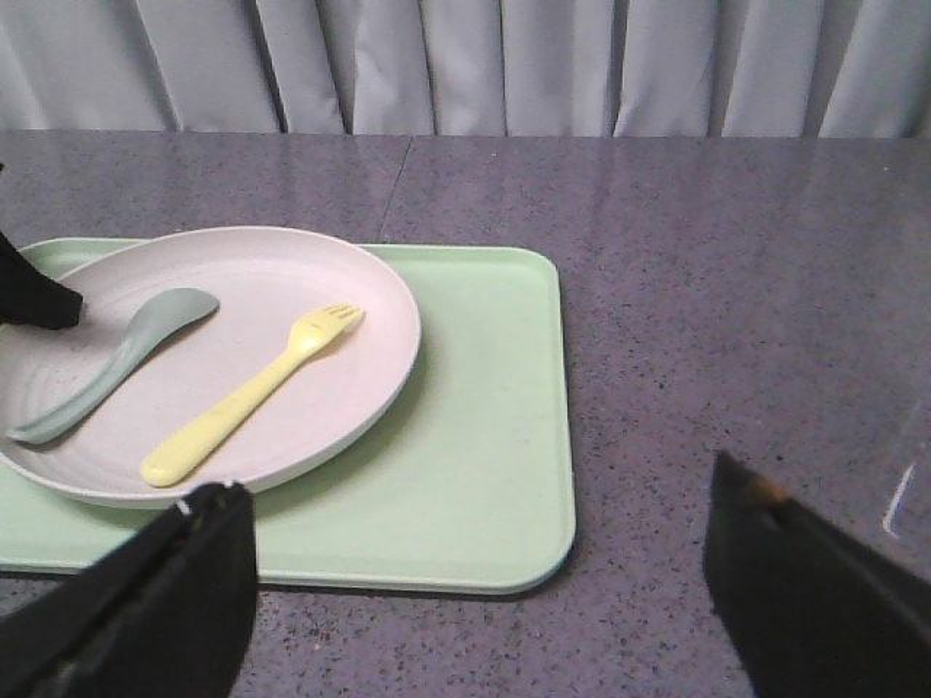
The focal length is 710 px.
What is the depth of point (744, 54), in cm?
63.5
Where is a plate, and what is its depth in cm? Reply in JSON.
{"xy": [269, 275], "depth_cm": 47.0}
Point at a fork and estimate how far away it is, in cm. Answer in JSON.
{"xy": [185, 450], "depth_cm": 35.7}
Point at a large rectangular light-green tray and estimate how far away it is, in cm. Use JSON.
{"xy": [451, 498], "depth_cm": 33.3}
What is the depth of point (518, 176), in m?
0.62
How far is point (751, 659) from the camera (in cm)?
10.1
